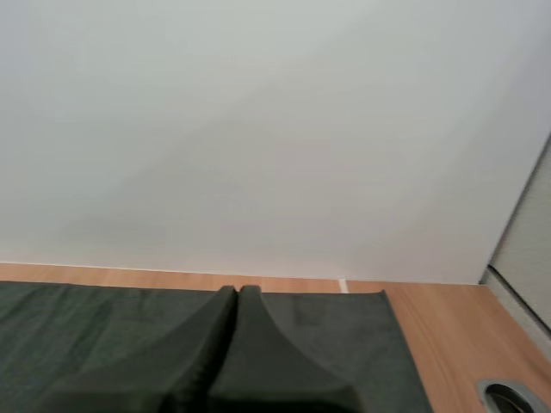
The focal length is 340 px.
I want the depth gap: how far behind the surface at column 175, row 194 is the surface at column 485, row 298? 10.0 cm.
I want the depth gap: how far behind the surface at column 176, row 74 is the surface at column 135, row 206? 9.2 cm.
I want the depth gap: how far behind the surface at column 260, row 156 is the surface at column 454, row 317? 7.6 cm.
i need the depth for the surface at column 374, row 86 43.6 cm.
need distance the surface at column 374, row 86 to the surface at column 175, row 194 31.6 cm.
